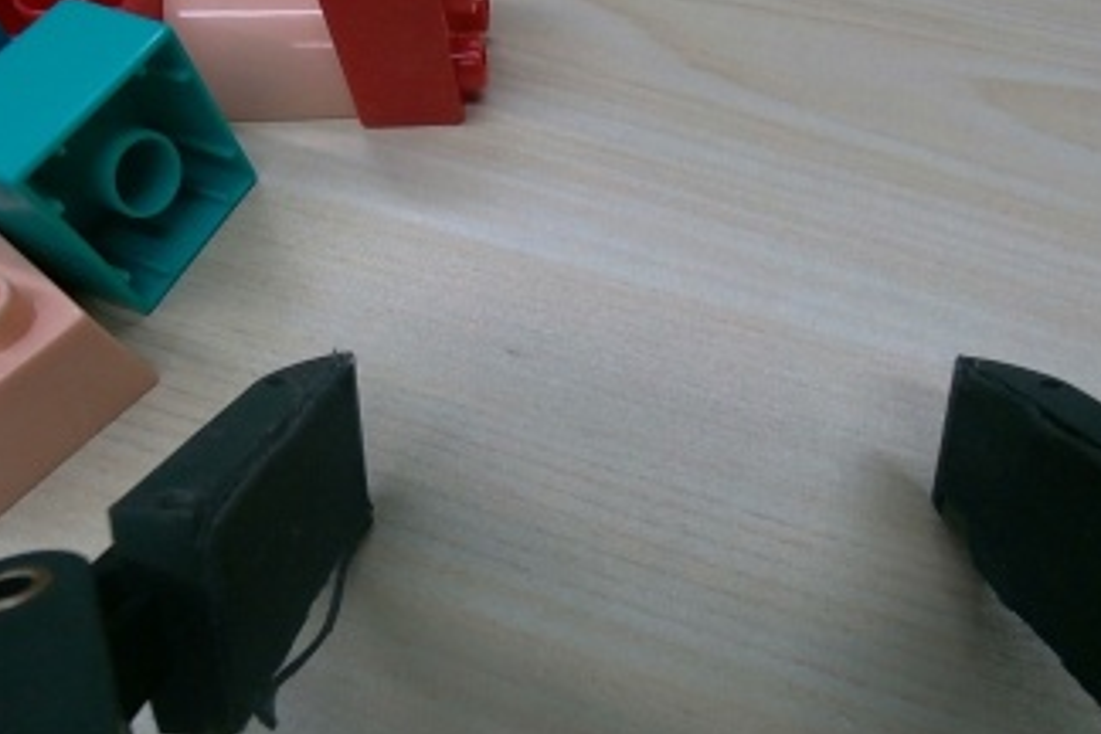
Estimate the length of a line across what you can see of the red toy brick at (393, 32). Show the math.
True span ≈ 2.6 cm
Edge pixels: (331, 32), (484, 32)
Span in pixels = 484 - 331 = 153 px
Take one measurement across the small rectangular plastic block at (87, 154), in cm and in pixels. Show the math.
True span ≈ 3.6 cm
Edge pixels: (14, 239), (179, 49)
Span in pixels = sqrt((179 - 14)^2 + (239 - 49)^2) = 252 px
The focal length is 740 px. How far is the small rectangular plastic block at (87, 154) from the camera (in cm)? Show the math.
Depth = focal length * true span / span in pixels = 740 * 3.6 / 252 = 10.6 cm
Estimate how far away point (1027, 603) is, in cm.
7.4
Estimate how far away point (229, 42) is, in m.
0.127
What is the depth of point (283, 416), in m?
0.073
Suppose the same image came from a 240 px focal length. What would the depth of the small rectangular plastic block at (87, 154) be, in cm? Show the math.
Depth = focal length * true span / span in pixels = 240 * 3.6 / 252 = 3.4 cm
